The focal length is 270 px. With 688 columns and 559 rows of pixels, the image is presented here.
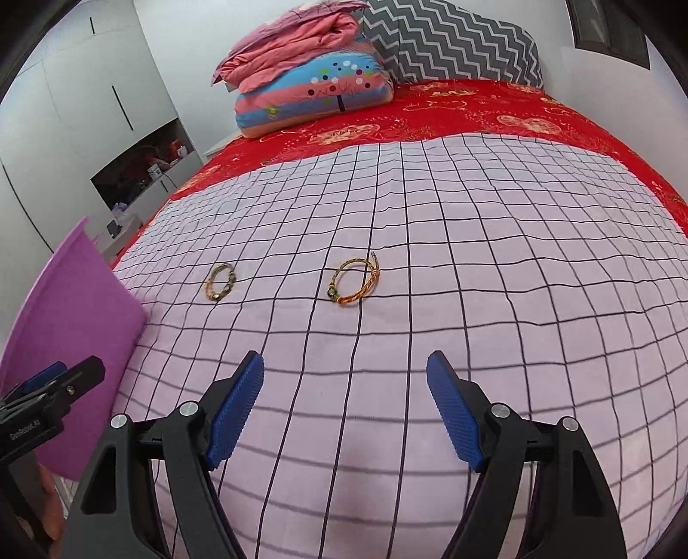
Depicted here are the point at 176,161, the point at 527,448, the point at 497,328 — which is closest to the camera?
the point at 527,448

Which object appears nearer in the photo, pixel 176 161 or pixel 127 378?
pixel 127 378

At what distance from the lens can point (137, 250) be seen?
0.533 metres

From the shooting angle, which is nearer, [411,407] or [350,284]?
[411,407]

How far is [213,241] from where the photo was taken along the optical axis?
412 mm

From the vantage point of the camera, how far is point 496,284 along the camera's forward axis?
8.85 inches

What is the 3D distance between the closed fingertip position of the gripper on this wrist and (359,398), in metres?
0.081

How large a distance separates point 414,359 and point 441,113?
31.43 inches

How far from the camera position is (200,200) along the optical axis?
23.75 inches

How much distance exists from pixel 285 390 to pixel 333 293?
104 mm

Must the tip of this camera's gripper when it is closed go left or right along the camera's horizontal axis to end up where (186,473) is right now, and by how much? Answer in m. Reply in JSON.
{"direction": "left", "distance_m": 0.041}

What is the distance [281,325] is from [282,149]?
68.1cm

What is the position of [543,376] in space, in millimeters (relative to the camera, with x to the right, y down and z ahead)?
(155, 65, 157)

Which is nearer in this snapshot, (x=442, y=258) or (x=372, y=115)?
(x=442, y=258)

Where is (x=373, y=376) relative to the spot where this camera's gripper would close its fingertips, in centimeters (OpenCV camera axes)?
(2.1, 3.0, 7.5)

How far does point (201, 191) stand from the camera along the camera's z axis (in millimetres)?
660

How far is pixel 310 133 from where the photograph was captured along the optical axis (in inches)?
30.31

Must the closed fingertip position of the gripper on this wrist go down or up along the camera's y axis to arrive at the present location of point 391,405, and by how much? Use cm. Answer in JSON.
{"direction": "down", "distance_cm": 4.7}

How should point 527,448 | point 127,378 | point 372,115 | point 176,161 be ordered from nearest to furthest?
point 527,448 < point 127,378 < point 372,115 < point 176,161

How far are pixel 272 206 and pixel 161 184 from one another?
6.114ft

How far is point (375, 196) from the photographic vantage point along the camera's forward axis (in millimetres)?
377

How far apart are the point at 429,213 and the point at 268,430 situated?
11.91 inches

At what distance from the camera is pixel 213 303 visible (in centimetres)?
30.8

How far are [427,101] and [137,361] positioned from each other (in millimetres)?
1158

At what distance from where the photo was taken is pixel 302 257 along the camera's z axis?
320mm

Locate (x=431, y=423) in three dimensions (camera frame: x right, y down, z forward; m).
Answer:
(0.061, 0.093, 0.165)

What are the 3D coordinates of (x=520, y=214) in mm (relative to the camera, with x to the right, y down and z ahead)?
(227, -102, 279)
